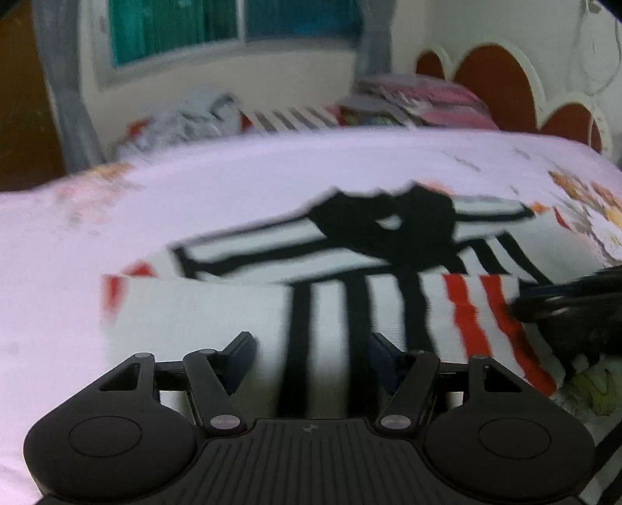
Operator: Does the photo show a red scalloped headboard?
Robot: Yes.
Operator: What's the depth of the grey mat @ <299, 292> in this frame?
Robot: Grey mat not found.
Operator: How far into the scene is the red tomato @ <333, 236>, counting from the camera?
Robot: No red tomato visible.
